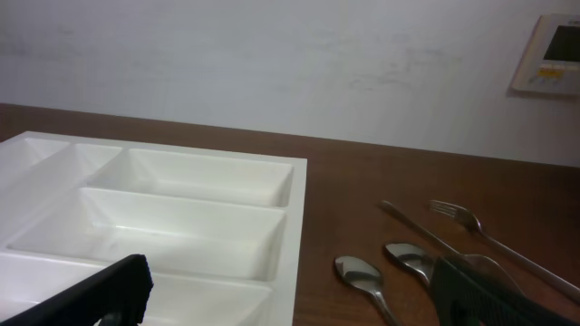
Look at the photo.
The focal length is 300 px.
I need to move sideways to line up with the large metal spoon located at (x=482, y=263), and the move is 8.9 inches to the right.
The large metal spoon located at (x=482, y=263) appears at a camera distance of 13.4 inches.
The distance from the fingertips to the metal fork located at (x=454, y=211) is 16.3 inches.
